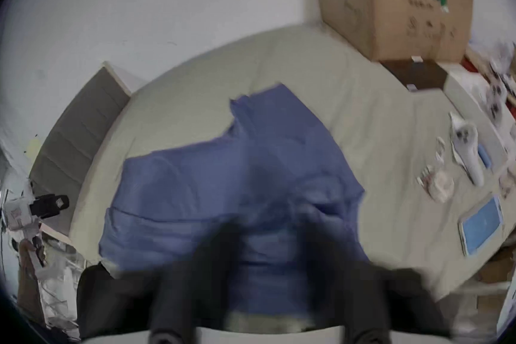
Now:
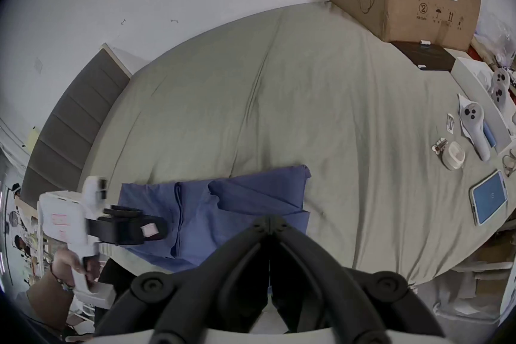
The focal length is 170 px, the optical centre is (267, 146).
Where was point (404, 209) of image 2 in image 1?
[381, 242]
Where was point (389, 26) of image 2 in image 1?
[378, 45]
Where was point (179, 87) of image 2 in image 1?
[173, 112]
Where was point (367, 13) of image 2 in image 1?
[355, 32]
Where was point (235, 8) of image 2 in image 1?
[230, 29]
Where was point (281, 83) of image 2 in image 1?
hidden
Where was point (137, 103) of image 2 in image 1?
[135, 124]
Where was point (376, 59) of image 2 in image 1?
[364, 82]
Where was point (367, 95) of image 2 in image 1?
[350, 123]
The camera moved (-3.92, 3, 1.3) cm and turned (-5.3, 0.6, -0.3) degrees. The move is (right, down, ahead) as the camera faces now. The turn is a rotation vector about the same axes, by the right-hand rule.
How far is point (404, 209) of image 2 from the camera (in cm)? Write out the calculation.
In image 1: (381, 242)
Lens distortion: too large to triangulate
Depth ≈ 18.9 cm
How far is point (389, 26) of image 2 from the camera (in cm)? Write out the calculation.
In image 1: (378, 45)
Lens distortion: too large to triangulate
Depth ≈ 34.8 cm
